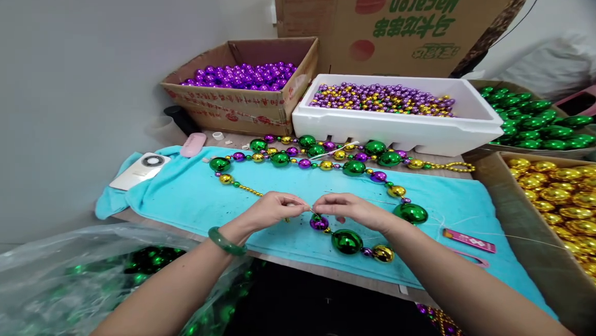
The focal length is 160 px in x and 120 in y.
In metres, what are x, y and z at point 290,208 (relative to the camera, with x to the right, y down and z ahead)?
(-0.013, 0.085, 0.257)

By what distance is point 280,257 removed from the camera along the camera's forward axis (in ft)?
1.07

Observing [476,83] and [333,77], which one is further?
[476,83]

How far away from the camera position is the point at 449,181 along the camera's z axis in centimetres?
45.6

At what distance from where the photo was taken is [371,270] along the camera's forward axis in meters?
0.32

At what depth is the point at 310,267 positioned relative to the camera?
0.32m

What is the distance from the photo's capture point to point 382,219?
0.25 meters

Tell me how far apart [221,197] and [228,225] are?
21.3 cm

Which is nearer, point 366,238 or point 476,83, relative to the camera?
point 366,238

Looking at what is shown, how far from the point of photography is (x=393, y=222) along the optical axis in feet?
0.81

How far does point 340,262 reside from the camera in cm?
32.4

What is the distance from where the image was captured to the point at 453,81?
56.7cm

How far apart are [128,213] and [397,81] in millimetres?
998

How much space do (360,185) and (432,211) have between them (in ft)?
0.56

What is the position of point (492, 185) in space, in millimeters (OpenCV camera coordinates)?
(481, 57, 439)

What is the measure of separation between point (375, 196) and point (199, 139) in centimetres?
61.0

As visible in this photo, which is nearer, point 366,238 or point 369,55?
point 366,238

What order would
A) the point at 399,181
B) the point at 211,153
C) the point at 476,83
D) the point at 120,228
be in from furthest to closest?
1. the point at 476,83
2. the point at 211,153
3. the point at 399,181
4. the point at 120,228

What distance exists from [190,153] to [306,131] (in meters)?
0.39

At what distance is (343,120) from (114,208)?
70.7 centimetres

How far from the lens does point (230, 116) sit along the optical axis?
19.74 inches

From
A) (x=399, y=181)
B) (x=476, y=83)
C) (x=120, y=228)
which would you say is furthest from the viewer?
(x=476, y=83)

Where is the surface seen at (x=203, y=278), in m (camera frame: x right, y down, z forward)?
(-0.124, 0.191, 0.203)
